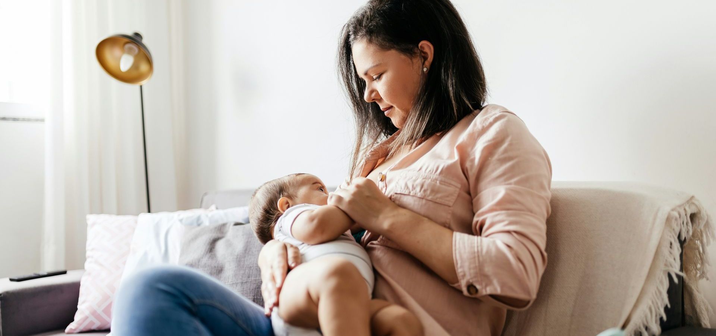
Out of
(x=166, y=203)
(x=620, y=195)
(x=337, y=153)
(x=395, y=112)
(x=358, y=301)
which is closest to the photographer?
(x=358, y=301)

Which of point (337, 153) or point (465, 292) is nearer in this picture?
point (465, 292)

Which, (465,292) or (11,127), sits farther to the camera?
(11,127)

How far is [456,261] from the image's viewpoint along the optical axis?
94 centimetres

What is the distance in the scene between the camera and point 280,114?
8.24 feet

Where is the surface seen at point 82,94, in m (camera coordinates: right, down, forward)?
(-1.38, -0.37, 2.60)

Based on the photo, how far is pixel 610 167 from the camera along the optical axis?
138cm

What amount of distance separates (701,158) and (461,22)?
640mm

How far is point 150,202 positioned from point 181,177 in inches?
16.4

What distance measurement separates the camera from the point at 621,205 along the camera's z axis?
105cm

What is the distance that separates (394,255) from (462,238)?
17 cm

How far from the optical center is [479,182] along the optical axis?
1036mm

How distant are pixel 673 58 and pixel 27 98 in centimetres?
268

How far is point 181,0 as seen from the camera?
308 centimetres

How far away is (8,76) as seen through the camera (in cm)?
245

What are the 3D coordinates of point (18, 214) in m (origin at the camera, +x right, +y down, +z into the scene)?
(-1.59, 0.22, 2.43)

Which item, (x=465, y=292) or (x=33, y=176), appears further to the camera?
(x=33, y=176)

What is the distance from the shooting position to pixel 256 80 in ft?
8.65

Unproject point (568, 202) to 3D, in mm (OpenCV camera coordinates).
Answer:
(458, 75, 1128)

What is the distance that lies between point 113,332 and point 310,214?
1.36ft

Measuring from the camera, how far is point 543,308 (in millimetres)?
1090

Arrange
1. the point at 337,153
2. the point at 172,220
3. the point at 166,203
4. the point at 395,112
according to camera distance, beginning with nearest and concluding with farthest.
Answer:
the point at 395,112
the point at 172,220
the point at 337,153
the point at 166,203

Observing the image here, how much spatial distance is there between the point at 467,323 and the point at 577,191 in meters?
0.39
